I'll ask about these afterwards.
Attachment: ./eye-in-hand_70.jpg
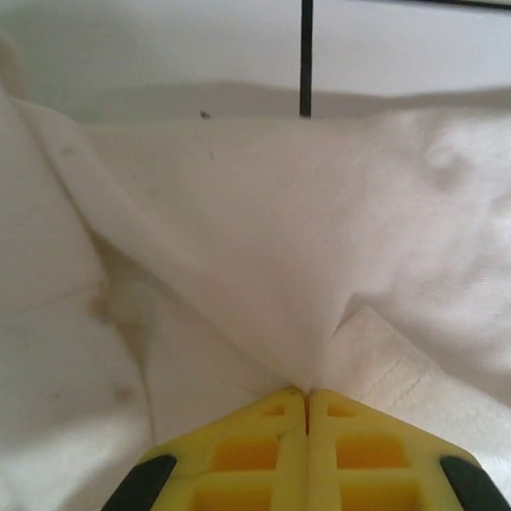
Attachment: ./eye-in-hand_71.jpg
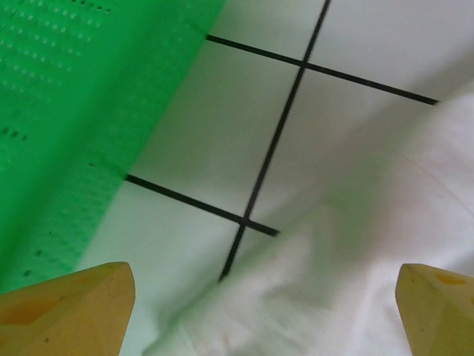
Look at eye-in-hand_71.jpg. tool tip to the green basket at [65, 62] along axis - 132 mm.
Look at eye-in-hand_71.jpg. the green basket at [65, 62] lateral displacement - 120 mm left.
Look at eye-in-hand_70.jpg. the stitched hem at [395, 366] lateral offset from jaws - 27 mm right.
